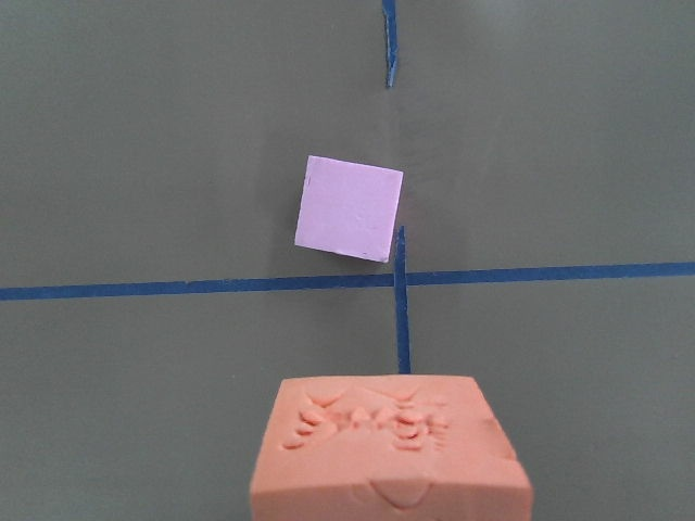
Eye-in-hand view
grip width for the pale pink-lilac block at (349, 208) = 6.2 centimetres
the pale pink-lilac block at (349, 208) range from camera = 32.9 centimetres
